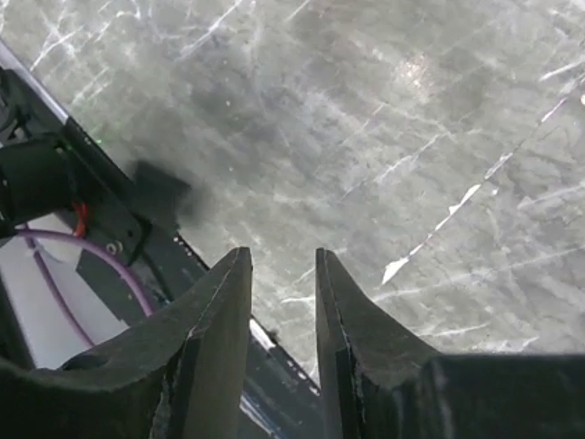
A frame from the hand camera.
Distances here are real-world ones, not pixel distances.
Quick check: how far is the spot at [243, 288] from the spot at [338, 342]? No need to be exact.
6 centimeters
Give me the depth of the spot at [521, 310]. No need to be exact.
29 centimeters
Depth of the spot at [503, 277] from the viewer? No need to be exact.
29 centimeters
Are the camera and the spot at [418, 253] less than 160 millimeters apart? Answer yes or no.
no
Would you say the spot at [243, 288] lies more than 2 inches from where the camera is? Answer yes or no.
yes
